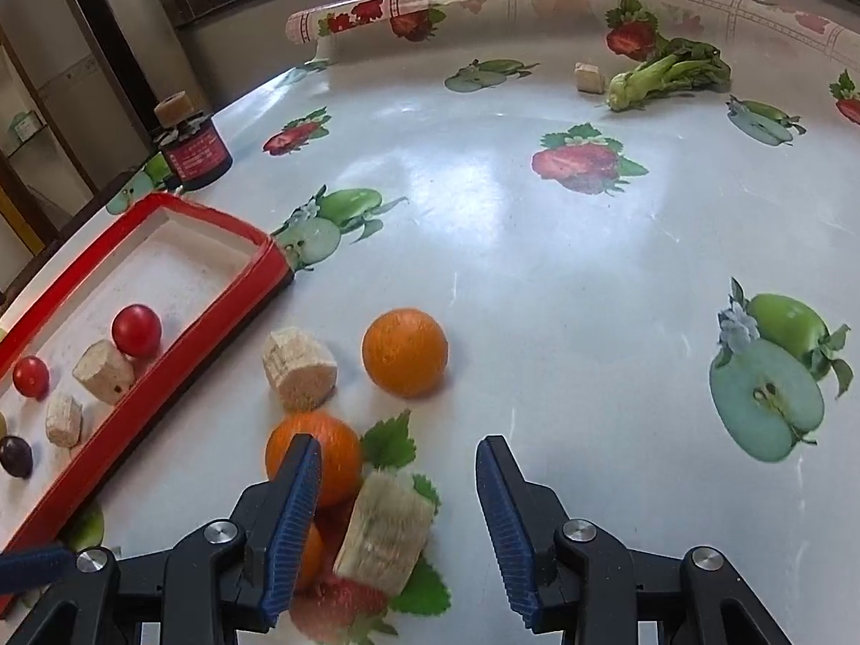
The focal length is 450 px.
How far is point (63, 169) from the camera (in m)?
1.563
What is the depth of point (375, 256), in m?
0.247
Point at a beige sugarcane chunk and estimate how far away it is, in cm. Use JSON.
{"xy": [300, 367], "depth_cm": 17.7}
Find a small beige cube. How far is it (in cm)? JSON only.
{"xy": [101, 369], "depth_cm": 20.8}
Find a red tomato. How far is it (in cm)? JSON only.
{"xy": [134, 326], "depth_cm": 23.0}
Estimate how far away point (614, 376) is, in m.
0.165
